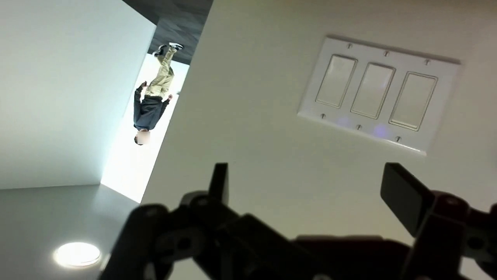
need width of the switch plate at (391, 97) About 164 millimeters across.
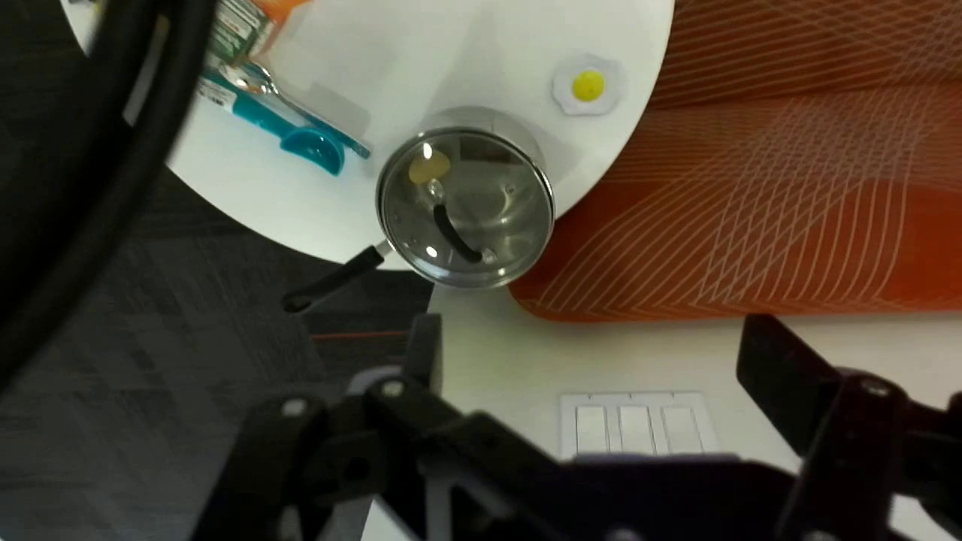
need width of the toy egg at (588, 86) About 61 millimeters across.
